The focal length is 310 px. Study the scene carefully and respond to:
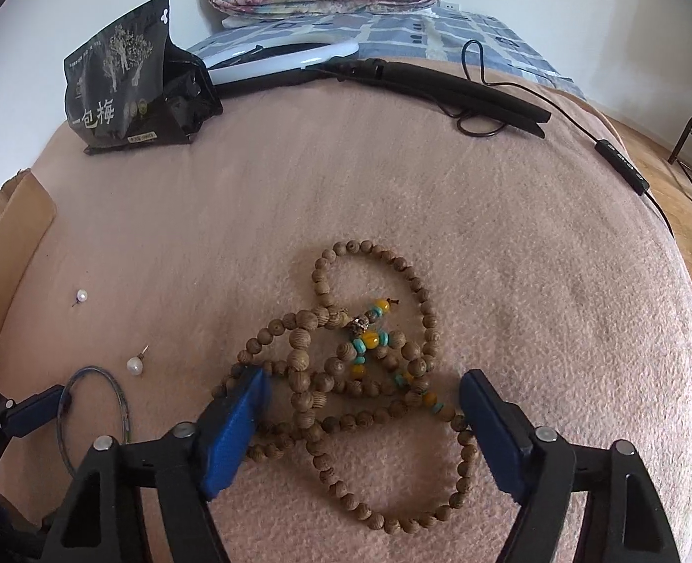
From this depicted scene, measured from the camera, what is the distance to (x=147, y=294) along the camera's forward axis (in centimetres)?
14.8

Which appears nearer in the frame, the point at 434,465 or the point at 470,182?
the point at 434,465

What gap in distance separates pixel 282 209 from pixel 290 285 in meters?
0.054

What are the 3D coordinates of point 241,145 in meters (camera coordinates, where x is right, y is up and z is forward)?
(-0.085, 0.110, 0.220)

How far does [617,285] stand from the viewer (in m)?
0.129

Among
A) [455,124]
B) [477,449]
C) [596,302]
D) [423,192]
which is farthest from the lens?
[455,124]

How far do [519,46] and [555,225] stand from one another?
724 mm

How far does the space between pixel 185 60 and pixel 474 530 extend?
1.213 ft

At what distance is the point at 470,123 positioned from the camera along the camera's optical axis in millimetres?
222

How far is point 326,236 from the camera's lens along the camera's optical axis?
0.524ft

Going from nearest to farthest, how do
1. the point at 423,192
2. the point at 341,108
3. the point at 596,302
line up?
1. the point at 596,302
2. the point at 423,192
3. the point at 341,108

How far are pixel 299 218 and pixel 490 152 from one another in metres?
0.150

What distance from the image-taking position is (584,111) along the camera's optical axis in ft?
0.833

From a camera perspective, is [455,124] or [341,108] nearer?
[455,124]

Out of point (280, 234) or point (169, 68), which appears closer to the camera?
point (280, 234)

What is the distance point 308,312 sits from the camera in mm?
115

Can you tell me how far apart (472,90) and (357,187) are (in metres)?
0.159

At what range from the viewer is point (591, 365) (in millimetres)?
108

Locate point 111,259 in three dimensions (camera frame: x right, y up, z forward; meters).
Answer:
(-0.165, 0.016, 0.167)

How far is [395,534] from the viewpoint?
84mm

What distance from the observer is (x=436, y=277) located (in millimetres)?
141

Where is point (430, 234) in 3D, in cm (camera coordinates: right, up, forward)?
(4.5, 2.5, 15.6)

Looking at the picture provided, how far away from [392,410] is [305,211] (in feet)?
0.381
